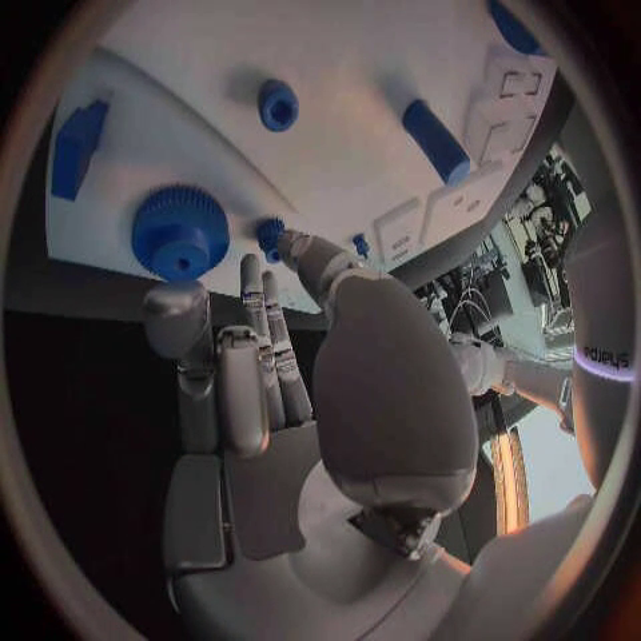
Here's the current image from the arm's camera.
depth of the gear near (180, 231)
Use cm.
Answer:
about 7.7 cm
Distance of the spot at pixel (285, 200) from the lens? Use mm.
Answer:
about 111 mm
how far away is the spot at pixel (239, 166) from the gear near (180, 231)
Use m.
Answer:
about 0.042 m
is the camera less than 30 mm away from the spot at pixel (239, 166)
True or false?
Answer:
false
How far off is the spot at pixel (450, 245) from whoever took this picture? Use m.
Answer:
about 0.307 m
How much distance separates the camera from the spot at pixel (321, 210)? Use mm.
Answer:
about 129 mm
